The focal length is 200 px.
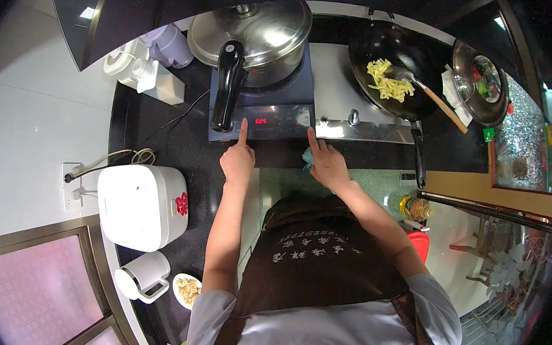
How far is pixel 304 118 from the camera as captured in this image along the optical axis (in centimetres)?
52.7

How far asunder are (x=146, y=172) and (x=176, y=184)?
0.136 metres

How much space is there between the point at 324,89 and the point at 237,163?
1.367ft

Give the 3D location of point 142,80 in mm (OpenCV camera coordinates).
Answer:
(-430, -309, 493)

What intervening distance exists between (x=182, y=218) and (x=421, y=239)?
4.832ft

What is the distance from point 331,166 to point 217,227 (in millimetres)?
293

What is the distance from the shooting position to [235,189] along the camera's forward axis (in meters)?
0.446

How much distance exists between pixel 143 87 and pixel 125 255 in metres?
0.708

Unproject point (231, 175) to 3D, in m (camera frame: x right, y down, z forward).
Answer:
(-0.103, 0.007, 0.460)

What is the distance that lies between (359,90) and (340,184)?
40.9cm

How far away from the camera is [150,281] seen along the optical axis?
578 millimetres

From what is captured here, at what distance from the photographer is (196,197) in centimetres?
70.3

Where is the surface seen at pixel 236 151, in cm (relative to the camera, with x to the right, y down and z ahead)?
(-9.5, -5.1, 47.4)

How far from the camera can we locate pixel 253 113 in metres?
0.535

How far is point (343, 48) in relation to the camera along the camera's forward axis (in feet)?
2.014

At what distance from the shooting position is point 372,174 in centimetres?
142.5

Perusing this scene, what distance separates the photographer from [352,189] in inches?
16.63

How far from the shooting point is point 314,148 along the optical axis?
0.489 metres
